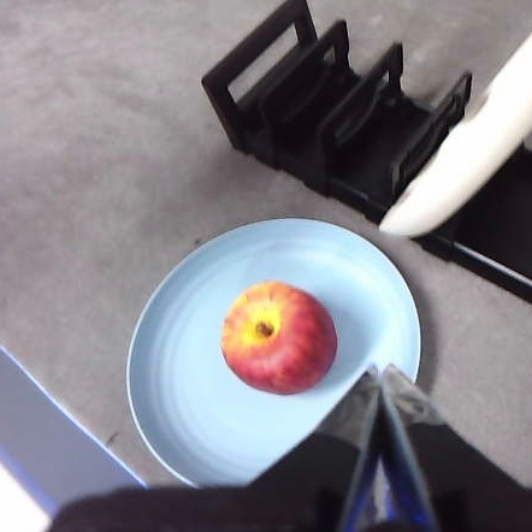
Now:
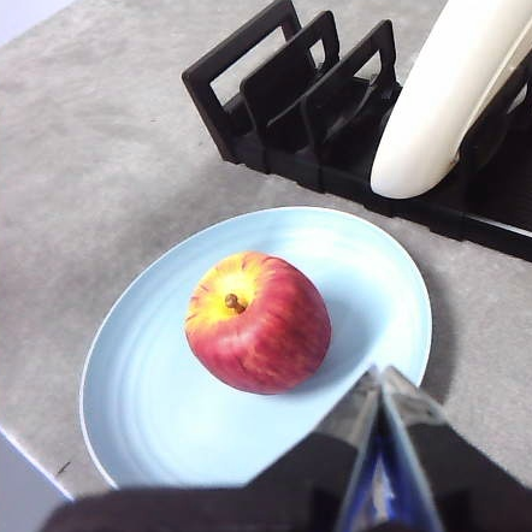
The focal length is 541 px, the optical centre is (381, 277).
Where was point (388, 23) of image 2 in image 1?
[399, 47]
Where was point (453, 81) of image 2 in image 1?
[460, 185]
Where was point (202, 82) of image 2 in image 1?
[220, 86]
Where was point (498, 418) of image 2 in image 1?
[466, 424]
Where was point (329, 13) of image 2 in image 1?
[343, 23]
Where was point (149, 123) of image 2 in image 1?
[157, 94]
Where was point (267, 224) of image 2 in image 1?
[280, 231]
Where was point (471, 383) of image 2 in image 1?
[447, 393]
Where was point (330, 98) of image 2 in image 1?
[343, 121]
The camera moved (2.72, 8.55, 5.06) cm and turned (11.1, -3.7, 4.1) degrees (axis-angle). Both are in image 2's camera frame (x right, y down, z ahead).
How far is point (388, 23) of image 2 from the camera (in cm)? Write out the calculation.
In image 1: (399, 47)
Lens distortion: small
With the camera's turn undone = (399, 47) rotated by (-11.1, 3.7, -4.1) degrees = (420, 160)
Shift in y = 160 - 23 = 137 px
Pixels from centre = 160 - 277 = -117 px
Depth = (focal length · move down - pixels from centre · move ahead) / shift = (541 · 8.55 - (-117) · 5.06) / 137 = (4625.55 - (-592.02)) / 137 = 5217.57 / 137 = 38.1 cm
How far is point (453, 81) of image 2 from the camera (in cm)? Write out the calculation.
In image 1: (460, 185)
Lens distortion: small
With the camera's turn undone = (460, 185) rotated by (-11.1, 3.7, -4.1) degrees = (492, 284)
Shift in y = 284 - 81 = 203 px
Pixels from centre = 284 - 277 = 7 px
Depth = (focal length · move down - pixels from centre · move ahead) / shift = (541 · 8.55 - 7 · 5.06) / 203 = (4625.55 - 35.42) / 203 = 4590.13 / 203 = 22.6 cm
